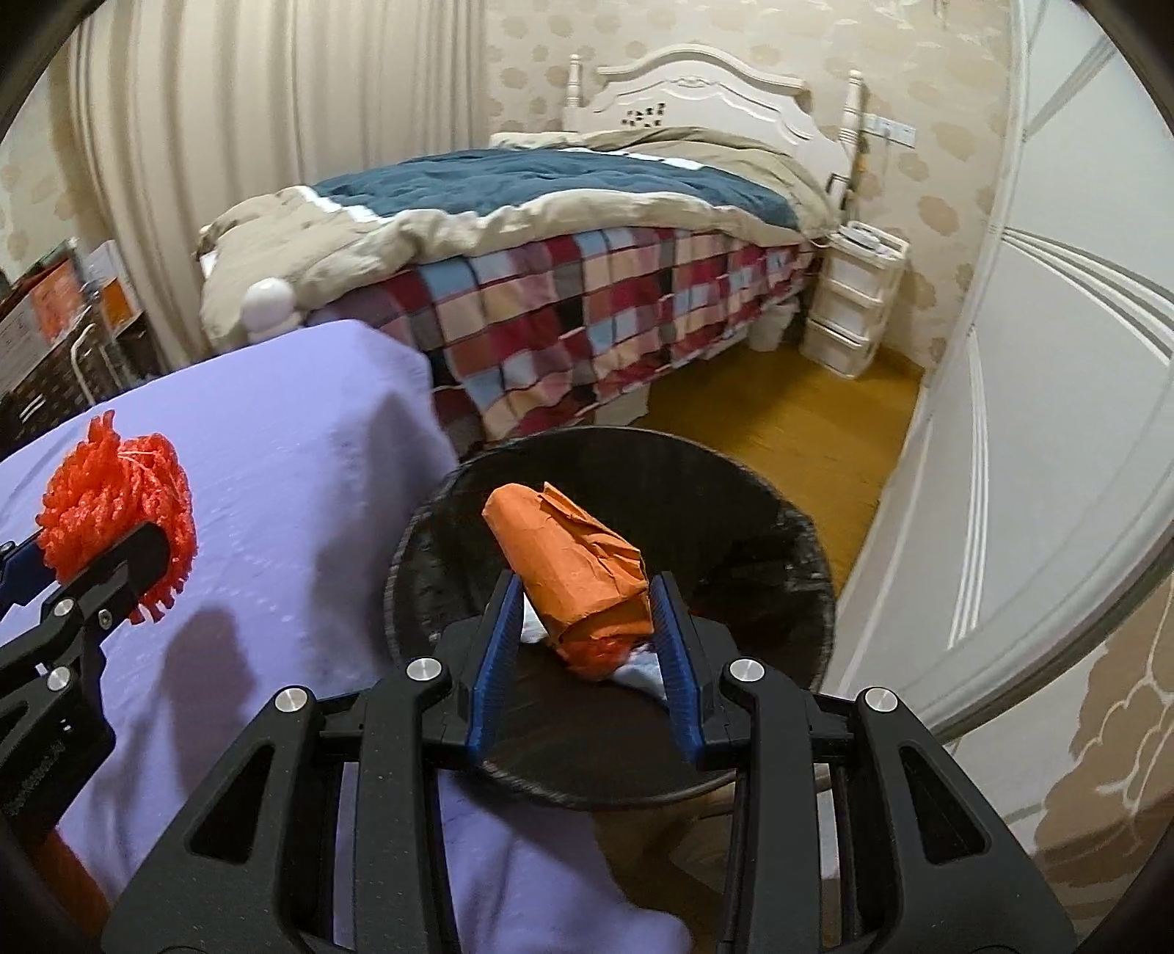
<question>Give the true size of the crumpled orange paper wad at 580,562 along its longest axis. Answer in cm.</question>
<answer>~5.4 cm.</answer>
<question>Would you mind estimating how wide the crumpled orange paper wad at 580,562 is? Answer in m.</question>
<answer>~0.029 m.</answer>
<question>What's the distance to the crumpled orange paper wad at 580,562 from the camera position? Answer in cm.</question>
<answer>~11.3 cm.</answer>
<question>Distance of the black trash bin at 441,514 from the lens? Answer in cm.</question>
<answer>~28.6 cm.</answer>
